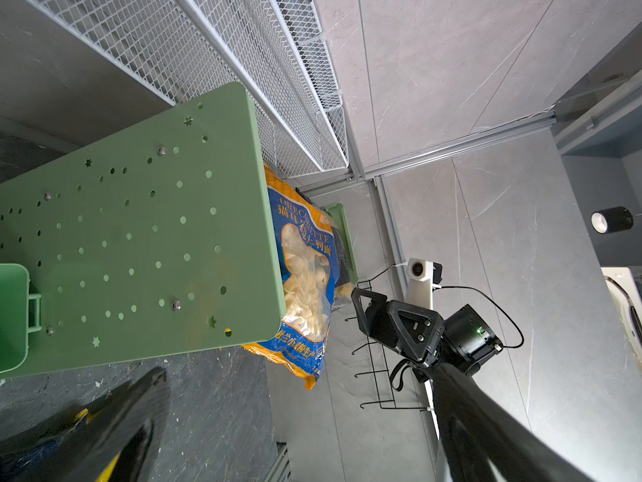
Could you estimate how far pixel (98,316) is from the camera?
Somewhere near 23.3 centimetres.
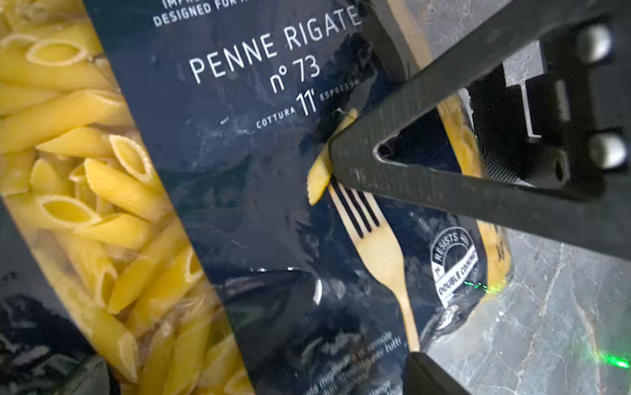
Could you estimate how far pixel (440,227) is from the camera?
Somewhere near 13.6 centimetres.
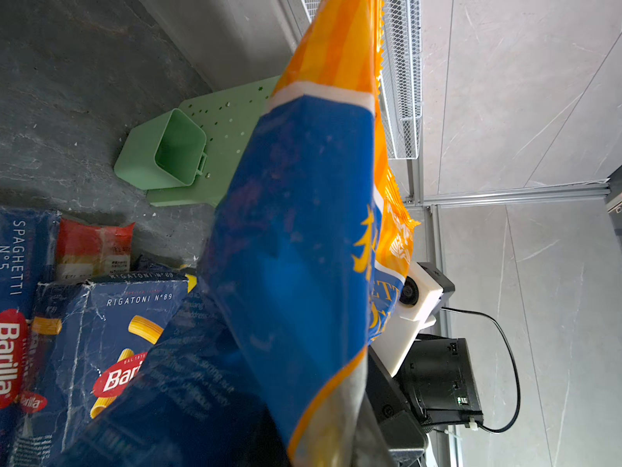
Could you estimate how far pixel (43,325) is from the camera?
Somewhere near 26.1 centimetres.
